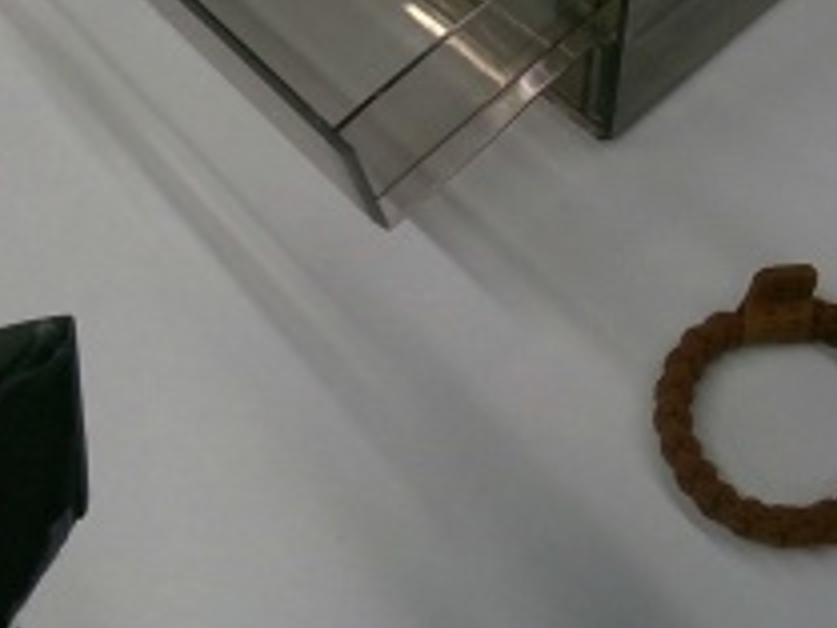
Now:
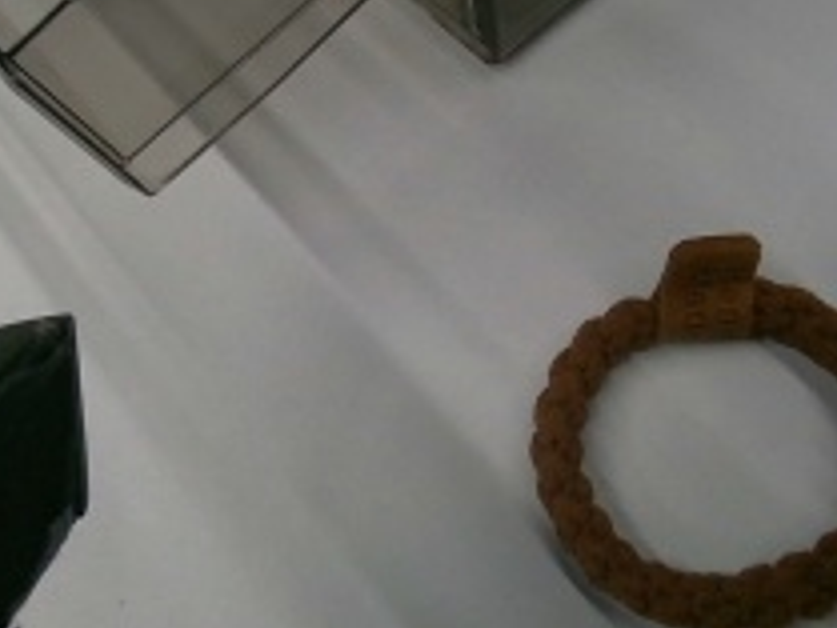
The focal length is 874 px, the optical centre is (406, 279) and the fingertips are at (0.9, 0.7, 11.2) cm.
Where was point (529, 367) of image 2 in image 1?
[645, 361]
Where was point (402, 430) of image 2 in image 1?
[556, 409]
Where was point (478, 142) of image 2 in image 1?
[595, 197]
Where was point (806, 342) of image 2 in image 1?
out of view
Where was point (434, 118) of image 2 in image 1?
[559, 179]
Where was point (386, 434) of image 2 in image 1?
[539, 411]
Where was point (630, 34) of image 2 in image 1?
[709, 120]
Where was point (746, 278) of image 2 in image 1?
[807, 296]
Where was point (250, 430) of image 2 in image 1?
[433, 411]
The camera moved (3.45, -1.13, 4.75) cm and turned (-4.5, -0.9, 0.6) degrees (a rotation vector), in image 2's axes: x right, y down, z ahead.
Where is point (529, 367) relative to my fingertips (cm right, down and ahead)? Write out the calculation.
In image 1: (645, 361)
Lens distortion: small
With the camera's turn undone = (645, 361) rotated by (4.5, 0.9, -0.6) degrees = (659, 290)
Disparity in x = 659 - 529 = 130 px
Pixels from centre = 659 - 406 = 253 px
Depth = (focal length * move right - pixels from centre * move ahead) / disparity = (874 * 3.45 - 253 * 4.75) / 130 = (3015.3 - 1201.75) / 130 = 1813.55 / 130 = 14.0 cm
Right of the camera = (x - centre x) * depth / focal length = (529 - 406) * 14.0 / 874 = 2.0 cm
Down from the camera = (y - centre y) * depth / focal length = (367 - 279) * 14.0 / 874 = 1.4 cm
Offset = (right, down, depth) - fingertips = (2.0, 1.4, 14.0) - (0.9, 0.7, 11.2) = (1.1, 0.7, 2.8) cm
Between the fingers? no
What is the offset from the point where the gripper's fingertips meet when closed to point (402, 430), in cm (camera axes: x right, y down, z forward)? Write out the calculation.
In image 1: (556, 409)
Lens distortion: small
With the camera's turn undone = (556, 409) rotated by (4.5, 0.9, -0.6) degrees = (570, 338)
Disparity in x = 570 - 402 = 168 px
Pixels from centre = 570 - 406 = 164 px
Depth = (focal length * move right - pixels from centre * move ahead) / disparity = (874 * 3.45 - 164 * 4.75) / 168 = (3015.3 - 779) / 168 = 2236.3 / 168 = 13.3 cm
Right of the camera = (x - centre x) * depth / focal length = (402 - 406) * 13.3 / 874 = -0.1 cm
Down from the camera = (y - centre y) * depth / focal length = (430 - 279) * 13.3 / 874 = 2.3 cm
Offset = (right, down, depth) - fingertips = (-0.1, 2.3, 13.3) - (0.9, 0.7, 11.2) = (-1.0, 1.6, 2.1) cm
Between the fingers? no
